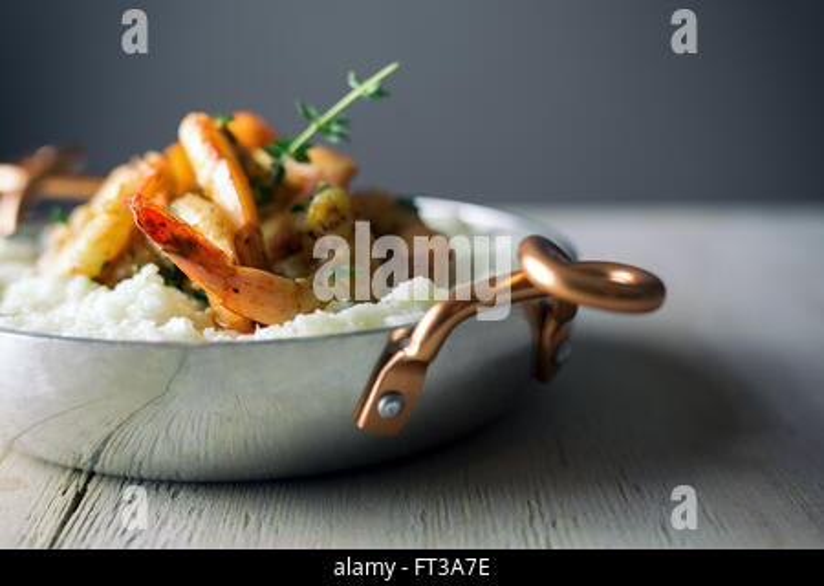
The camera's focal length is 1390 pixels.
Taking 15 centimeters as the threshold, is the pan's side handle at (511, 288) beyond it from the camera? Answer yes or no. yes
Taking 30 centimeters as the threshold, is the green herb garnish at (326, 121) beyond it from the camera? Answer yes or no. yes
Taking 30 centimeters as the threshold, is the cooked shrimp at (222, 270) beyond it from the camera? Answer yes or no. yes
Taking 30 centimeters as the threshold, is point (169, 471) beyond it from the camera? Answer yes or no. yes
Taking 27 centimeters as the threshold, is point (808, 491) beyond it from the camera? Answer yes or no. yes
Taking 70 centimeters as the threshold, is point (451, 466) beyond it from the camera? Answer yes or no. no
